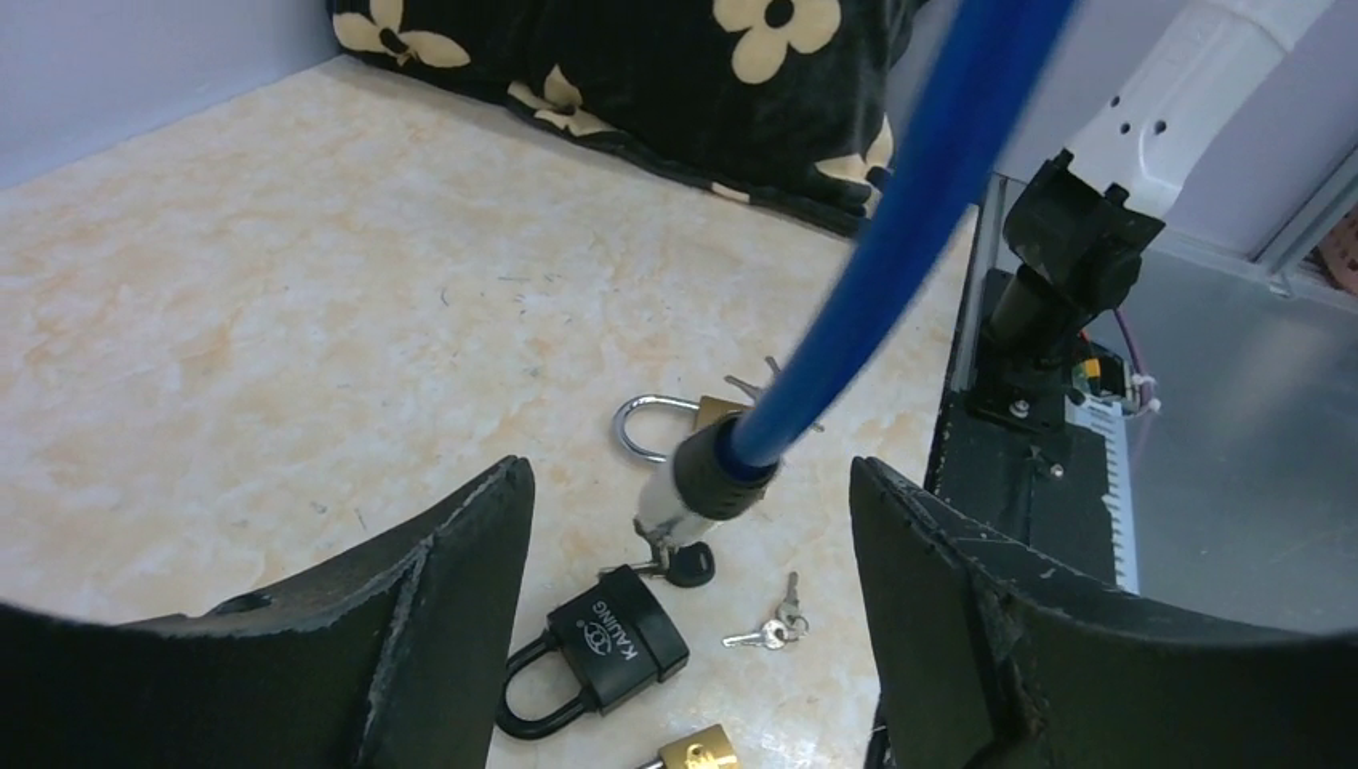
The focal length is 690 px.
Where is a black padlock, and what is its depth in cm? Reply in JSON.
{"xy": [615, 636], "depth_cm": 32.2}
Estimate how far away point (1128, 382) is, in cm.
54.5
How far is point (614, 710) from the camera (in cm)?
32.5
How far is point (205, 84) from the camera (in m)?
0.659
